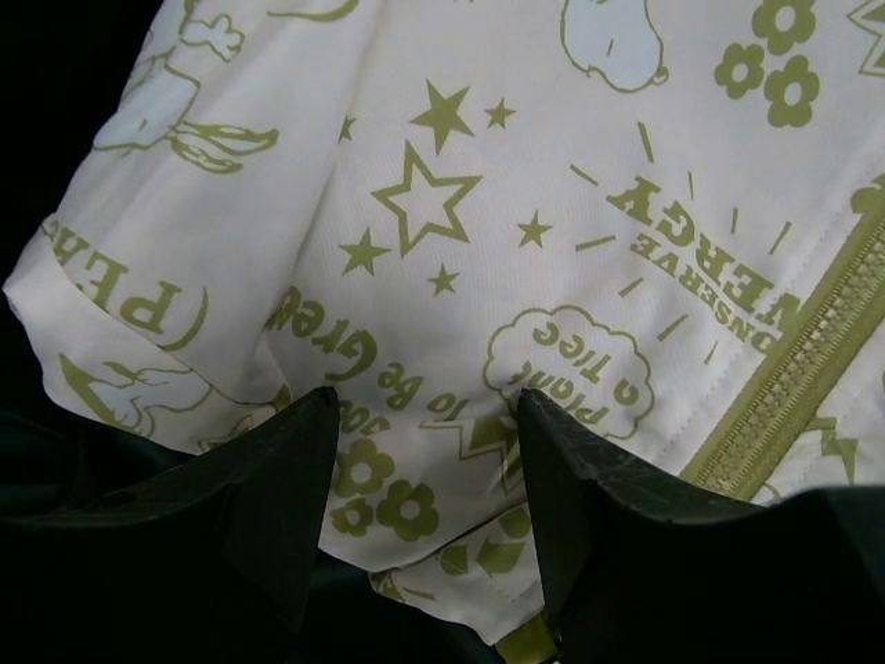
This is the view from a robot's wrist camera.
For someone facing the lens head-on, which arm, right or left, would have to reach across their body to touch the green zip seen at x=844, y=311?
A) right
B) left
A
If I pad the canvas so the green zip seen at x=844, y=311 ends up centred, which side needs the extra padding, right or left?
A) left
B) right
B
